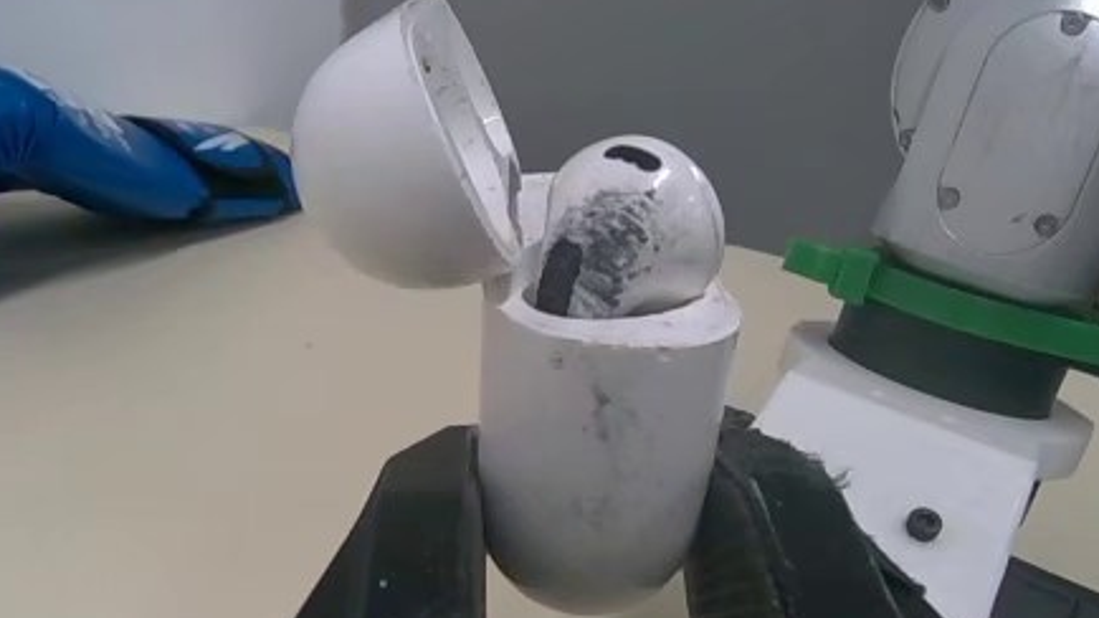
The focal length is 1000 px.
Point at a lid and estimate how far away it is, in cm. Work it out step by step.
Location: (403, 143)
Edges: (347, 40), (463, 285)
Size in pixels = sqrt((463 - 347)**2 + (285 - 40)**2) = 271 px
Real size ~ 2.0 cm
Distance from the camera = focal length * real size / size in pixels = 1000 * 2.0 / 271 = 7.4 cm
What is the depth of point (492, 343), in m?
0.078
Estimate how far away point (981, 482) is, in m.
0.180
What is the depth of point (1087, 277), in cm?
18.8
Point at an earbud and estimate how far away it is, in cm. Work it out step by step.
Location: (634, 244)
Edges: (545, 227), (722, 227)
Size in pixels = 722 - 545 = 177 px
Real size ~ 1.4 cm
Distance from the camera = focal length * real size / size in pixels = 1000 * 1.4 / 177 = 7.9 cm
